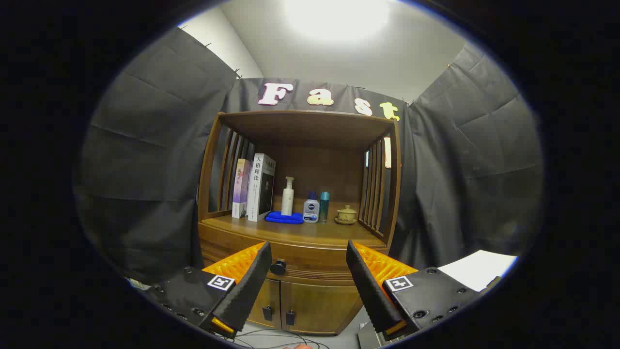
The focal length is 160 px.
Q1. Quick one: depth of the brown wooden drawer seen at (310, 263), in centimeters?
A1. About 33.8 centimeters

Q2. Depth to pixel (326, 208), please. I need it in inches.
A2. About 24.7 inches

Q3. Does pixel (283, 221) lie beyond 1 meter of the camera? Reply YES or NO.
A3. NO

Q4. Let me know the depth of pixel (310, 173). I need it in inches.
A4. About 29.5 inches

